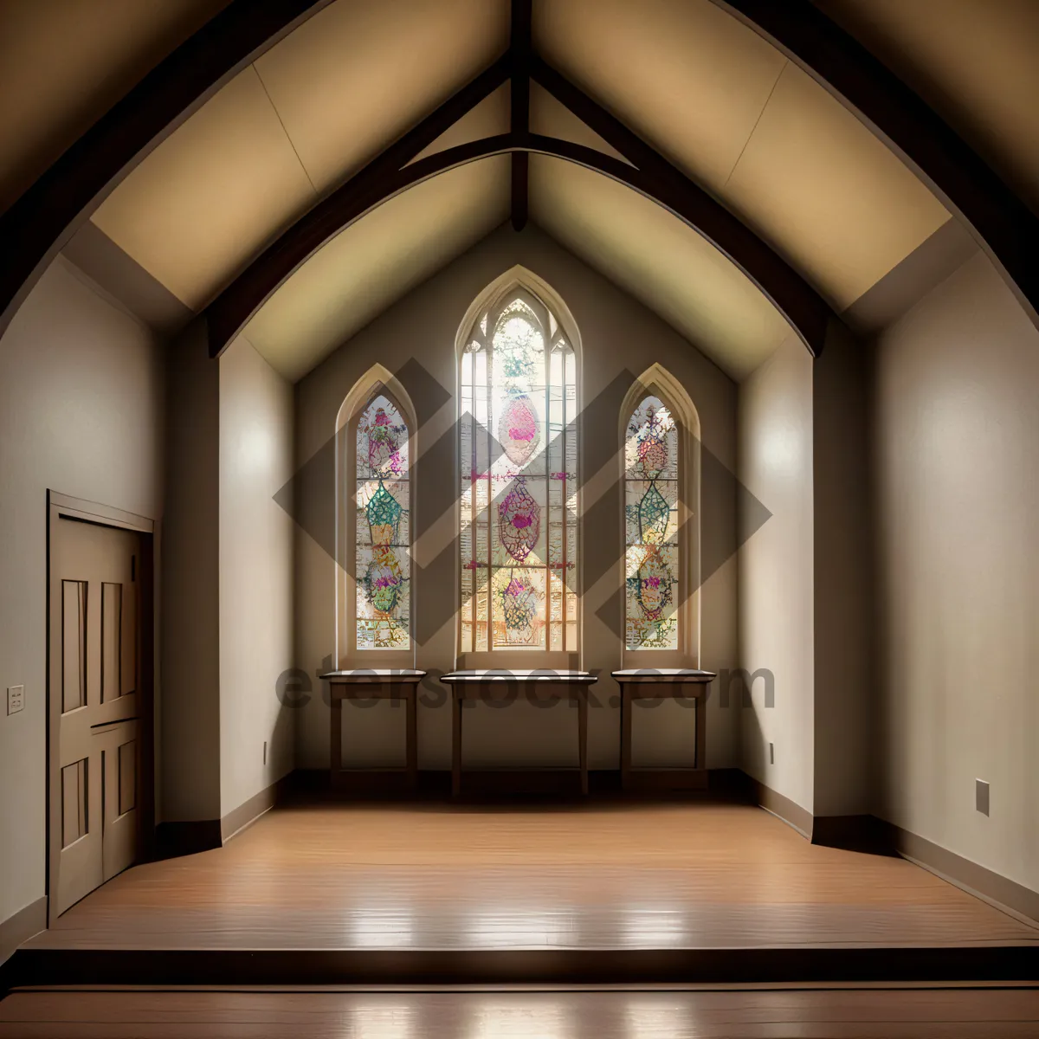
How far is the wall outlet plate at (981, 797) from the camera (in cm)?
414.5
